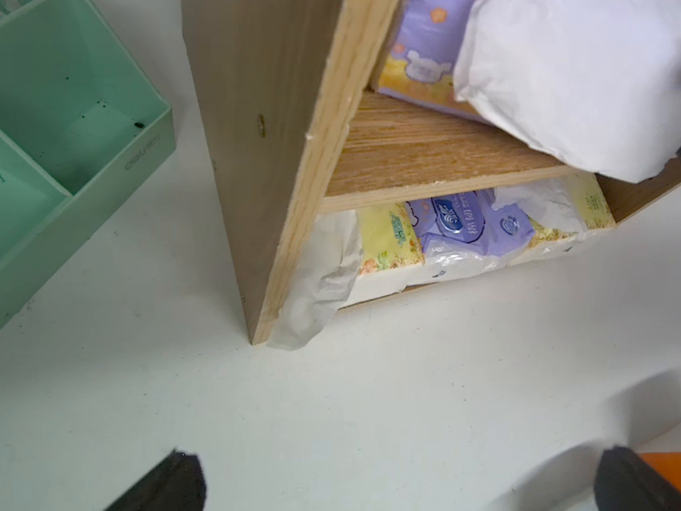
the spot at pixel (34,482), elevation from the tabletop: 0 mm
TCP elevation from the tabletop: 193 mm
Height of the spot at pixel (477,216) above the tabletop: 72 mm
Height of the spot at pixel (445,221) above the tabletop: 69 mm
